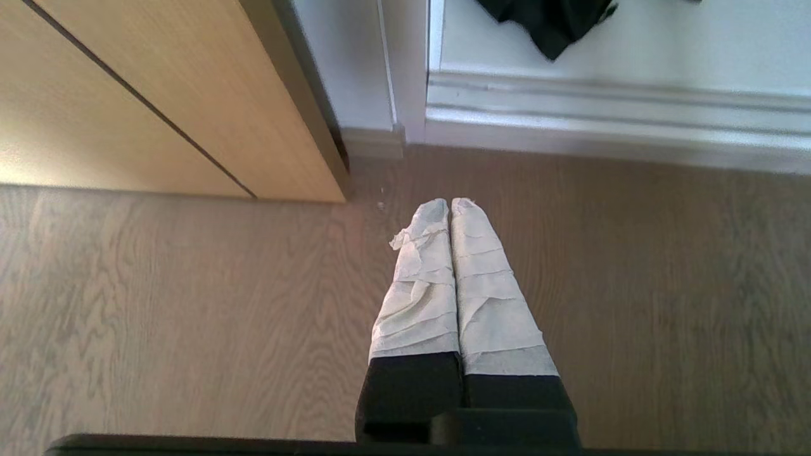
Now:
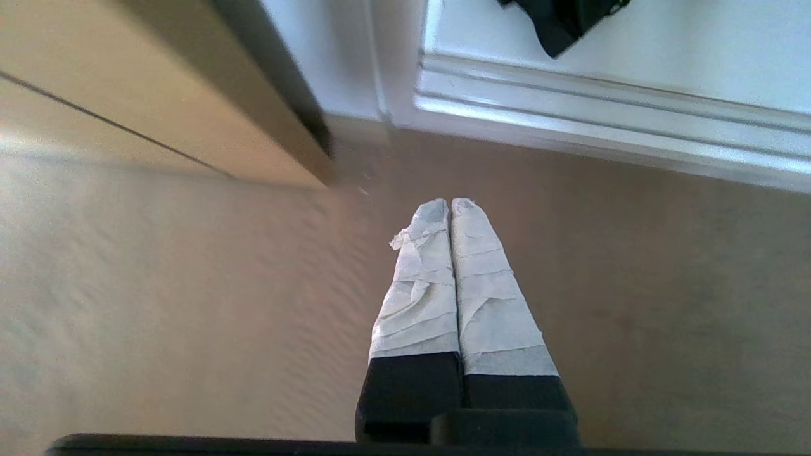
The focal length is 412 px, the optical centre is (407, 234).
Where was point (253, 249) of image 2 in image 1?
[273, 267]
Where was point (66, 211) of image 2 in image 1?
[93, 240]
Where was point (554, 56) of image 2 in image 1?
[552, 58]
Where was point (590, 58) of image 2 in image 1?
[587, 61]
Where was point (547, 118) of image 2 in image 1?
[553, 118]
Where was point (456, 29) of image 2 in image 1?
[459, 47]
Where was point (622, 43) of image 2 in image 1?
[614, 48]
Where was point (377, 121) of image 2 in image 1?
[392, 134]
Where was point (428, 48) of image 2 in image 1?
[433, 68]
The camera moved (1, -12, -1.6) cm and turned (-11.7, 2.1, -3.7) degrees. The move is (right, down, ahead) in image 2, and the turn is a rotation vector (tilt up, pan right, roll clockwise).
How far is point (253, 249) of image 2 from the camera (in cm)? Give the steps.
In image 1: (273, 267)
Lens distortion: small
Without the rotation = (273, 267) rotated by (11.7, -2.1, 3.7) degrees = (256, 173)
Shift in y = 173 - 249 = -76 px
Pixels from centre = 173 - 234 = -61 px
Depth = (focal length · move down - pixels from centre · move ahead) / shift = (412 · (-12) - (-61) · (-1.6)) / (-76) = (-4944 - 97.6) / (-76) = -5041.6 / (-76) = 66.3 cm
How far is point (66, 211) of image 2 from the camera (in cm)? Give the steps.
In image 1: (93, 240)
Lens distortion: small
Without the rotation = (93, 240) rotated by (11.7, -2.1, 3.7) degrees = (64, 132)
Shift in y = 132 - 211 = -79 px
Pixels from centre = 132 - 234 = -102 px
Depth = (focal length · move down - pixels from centre · move ahead) / shift = (412 · (-12) - (-102) · (-1.6)) / (-79) = (-4944 - 163.2) / (-79) = -5107.2 / (-79) = 64.6 cm
